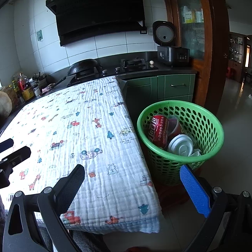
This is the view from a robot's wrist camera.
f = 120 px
depth of the red cup at <158, 132>
Answer in millimeters. Number only. -> 350
For this image, determine the depth of the green basket at <215, 124>. Answer in millimeters. Number only. -> 303
I'd like the distance from the camera to the white lid at <180, 145>. Answer in millimeters. Number only. -> 326
